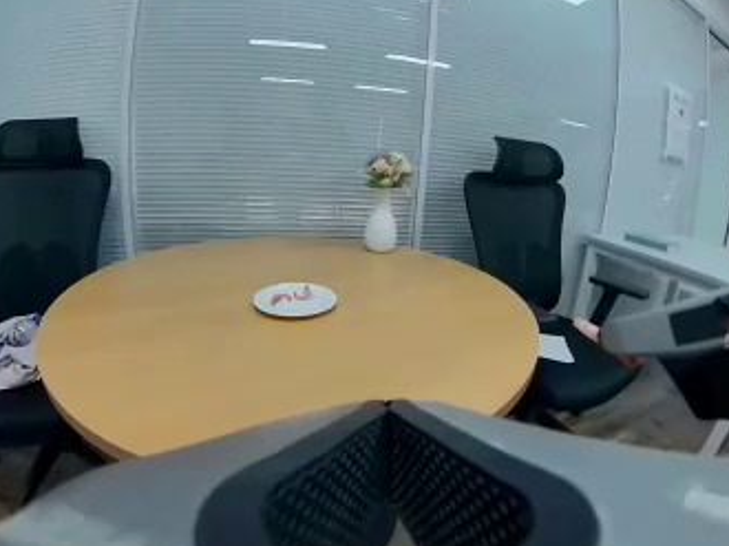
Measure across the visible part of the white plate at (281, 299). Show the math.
True size ≈ 15.5 cm
Edges: (252, 300), (336, 300)
Apparent size = 336 - 252 = 84 px
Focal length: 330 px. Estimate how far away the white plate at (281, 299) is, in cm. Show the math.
Distance from the camera = focal length · true size / apparent size = 330 · 15.5 / 84 = 60.9 cm
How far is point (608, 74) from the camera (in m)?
1.378
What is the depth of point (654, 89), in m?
1.482
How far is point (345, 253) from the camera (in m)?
0.997
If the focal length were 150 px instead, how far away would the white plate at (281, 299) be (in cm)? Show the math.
Distance from the camera = focal length · true size / apparent size = 150 · 15.5 / 84 = 27.7 cm
